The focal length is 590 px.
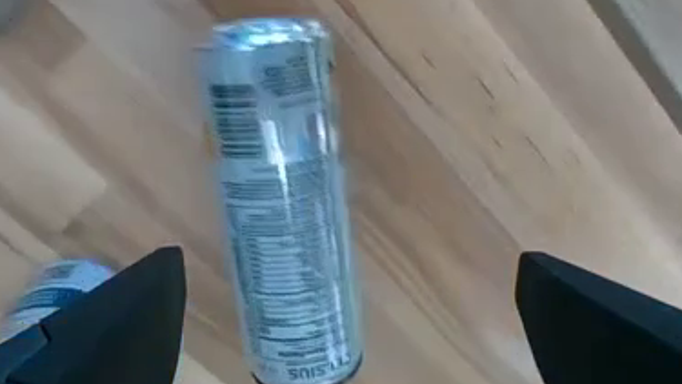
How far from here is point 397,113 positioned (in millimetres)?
280

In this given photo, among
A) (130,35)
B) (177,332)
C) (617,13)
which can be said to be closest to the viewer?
(177,332)

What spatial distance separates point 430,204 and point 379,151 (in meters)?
0.039

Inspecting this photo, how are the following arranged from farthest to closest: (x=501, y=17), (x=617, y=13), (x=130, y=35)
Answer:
(x=501, y=17), (x=130, y=35), (x=617, y=13)

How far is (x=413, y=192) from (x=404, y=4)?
0.294ft

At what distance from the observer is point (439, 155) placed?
291 mm

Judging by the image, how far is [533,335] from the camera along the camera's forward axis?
10.5cm

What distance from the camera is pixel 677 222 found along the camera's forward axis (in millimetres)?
325

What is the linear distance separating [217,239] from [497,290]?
15.1 cm

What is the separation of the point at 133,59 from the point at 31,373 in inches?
8.49

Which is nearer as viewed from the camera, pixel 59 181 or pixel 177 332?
pixel 177 332

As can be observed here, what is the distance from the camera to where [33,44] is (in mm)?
244

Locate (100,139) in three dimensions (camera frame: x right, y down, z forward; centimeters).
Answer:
(-10.9, -2.4, 26.1)

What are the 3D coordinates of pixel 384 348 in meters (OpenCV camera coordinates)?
(0.023, 0.084, 0.323)

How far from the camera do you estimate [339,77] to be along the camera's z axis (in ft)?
0.887

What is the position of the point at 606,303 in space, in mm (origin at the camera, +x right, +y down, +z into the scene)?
(37, 16, 85)

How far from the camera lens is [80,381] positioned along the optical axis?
0.064 m

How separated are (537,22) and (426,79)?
2.29 inches

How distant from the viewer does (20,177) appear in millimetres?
261

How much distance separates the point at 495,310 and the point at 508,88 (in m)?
0.121

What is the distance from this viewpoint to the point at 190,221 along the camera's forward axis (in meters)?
0.281

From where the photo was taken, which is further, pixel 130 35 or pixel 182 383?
pixel 182 383

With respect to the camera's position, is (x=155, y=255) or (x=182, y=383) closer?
(x=155, y=255)
